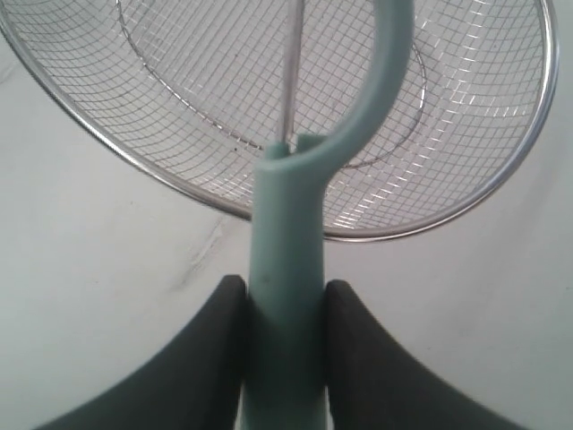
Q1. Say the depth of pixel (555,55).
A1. Around 20.6 cm.

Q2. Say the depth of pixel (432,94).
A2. Around 27.2 cm.

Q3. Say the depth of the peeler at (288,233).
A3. Around 10.6 cm.

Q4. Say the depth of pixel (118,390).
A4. Around 6.9 cm.

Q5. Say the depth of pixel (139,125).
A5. Around 28.6 cm.

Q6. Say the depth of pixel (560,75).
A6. Around 26.8 cm.

